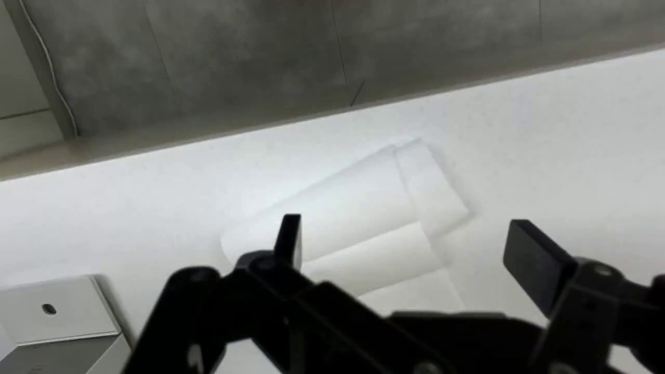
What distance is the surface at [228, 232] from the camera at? 19.1 inches.
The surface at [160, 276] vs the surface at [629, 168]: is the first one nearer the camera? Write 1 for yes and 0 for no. 0
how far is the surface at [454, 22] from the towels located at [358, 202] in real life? 39.4 inches.
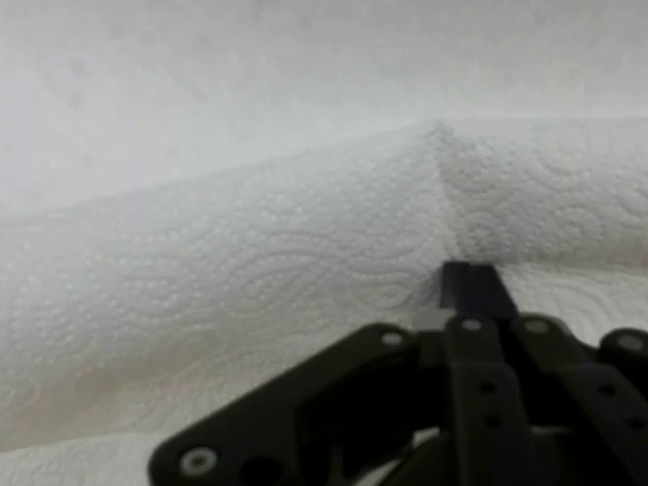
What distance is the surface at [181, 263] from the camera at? 6.1 inches.
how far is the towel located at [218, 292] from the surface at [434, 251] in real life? 2.4 inches.
